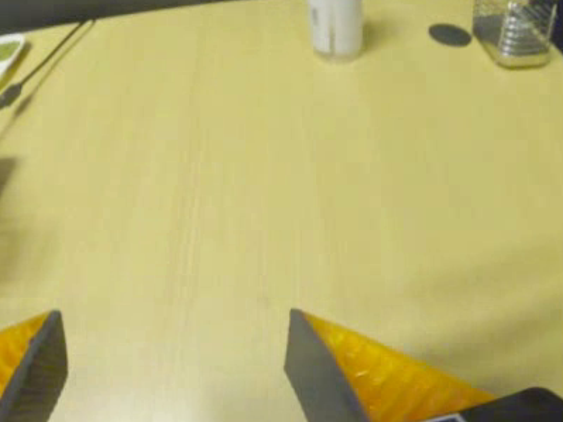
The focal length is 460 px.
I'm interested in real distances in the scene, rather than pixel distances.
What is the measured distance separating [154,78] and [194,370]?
37.9 centimetres

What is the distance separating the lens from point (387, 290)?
325 mm

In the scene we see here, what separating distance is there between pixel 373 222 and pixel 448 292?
8.9cm

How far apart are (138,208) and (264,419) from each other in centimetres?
22.9

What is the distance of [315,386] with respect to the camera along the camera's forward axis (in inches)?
5.04

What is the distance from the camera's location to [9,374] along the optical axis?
96mm

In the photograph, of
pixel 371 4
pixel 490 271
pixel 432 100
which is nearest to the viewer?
pixel 490 271

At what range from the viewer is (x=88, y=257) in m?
0.354

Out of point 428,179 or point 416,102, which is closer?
point 428,179

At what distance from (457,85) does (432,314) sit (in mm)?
285

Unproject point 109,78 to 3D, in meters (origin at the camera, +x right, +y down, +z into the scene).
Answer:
(-0.210, -0.184, 0.505)

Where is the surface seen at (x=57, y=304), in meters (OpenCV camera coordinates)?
(-0.174, 0.092, 0.327)

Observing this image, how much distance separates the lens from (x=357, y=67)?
0.484 metres

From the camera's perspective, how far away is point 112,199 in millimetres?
392

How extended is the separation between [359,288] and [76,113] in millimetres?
375

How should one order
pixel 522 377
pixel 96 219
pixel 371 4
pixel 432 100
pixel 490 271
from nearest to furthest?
1. pixel 522 377
2. pixel 490 271
3. pixel 96 219
4. pixel 432 100
5. pixel 371 4

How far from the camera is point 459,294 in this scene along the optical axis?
317 millimetres

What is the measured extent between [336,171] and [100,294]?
0.229 meters

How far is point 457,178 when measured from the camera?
38.1 cm

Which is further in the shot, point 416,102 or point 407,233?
point 416,102

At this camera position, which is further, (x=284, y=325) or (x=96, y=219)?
(x=96, y=219)

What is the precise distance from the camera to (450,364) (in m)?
0.285

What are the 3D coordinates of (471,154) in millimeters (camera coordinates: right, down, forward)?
(180, -52, 395)
